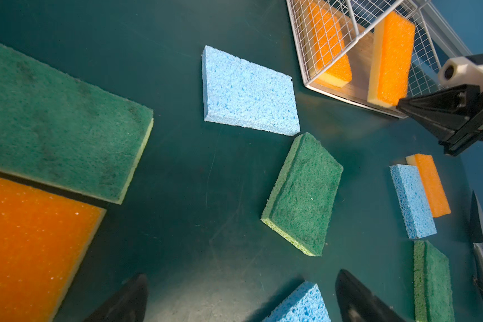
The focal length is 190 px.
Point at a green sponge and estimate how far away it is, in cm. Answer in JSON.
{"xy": [298, 210], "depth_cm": 18.9}
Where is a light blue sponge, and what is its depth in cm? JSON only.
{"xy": [301, 307], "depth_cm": 17.1}
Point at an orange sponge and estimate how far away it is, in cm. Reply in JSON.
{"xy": [36, 229], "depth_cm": 10.3}
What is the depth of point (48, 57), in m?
0.141
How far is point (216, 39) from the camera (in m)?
0.218
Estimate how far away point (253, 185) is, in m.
0.195
